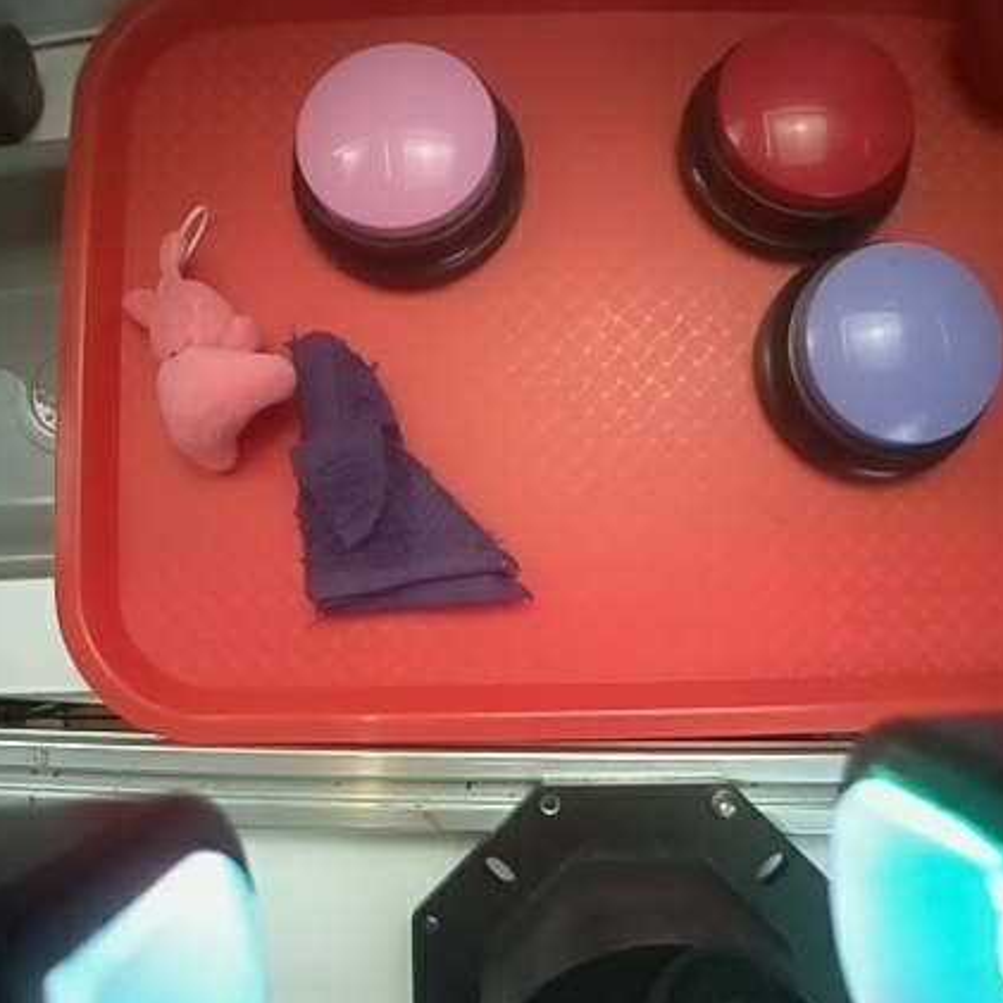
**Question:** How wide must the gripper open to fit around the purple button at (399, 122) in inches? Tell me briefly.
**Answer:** It measures about 2.8 inches.

